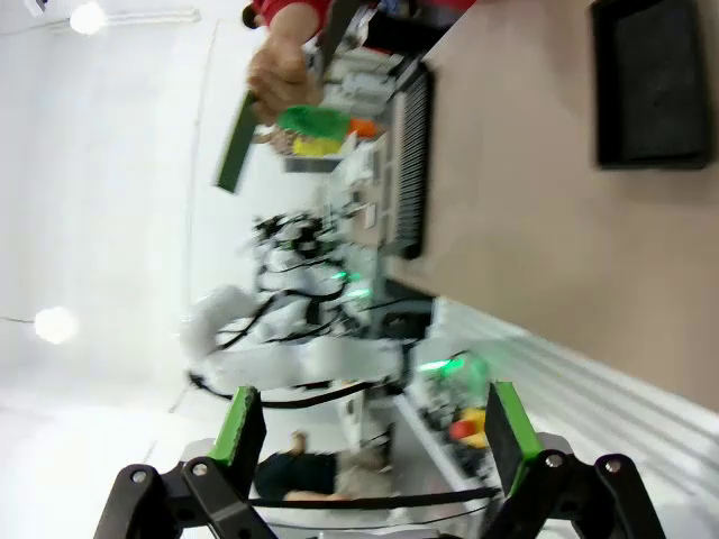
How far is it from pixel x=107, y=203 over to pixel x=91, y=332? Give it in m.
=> Roughly 1.83 meters in a straight line.
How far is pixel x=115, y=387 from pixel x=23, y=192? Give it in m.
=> 3.07 meters or so.
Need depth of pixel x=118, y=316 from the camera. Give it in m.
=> Depth: 4.90 meters.
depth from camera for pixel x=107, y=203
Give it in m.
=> Roughly 4.59 meters.
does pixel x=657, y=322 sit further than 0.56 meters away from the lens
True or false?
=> false
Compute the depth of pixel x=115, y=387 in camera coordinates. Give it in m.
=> Somewhere near 4.61 meters.
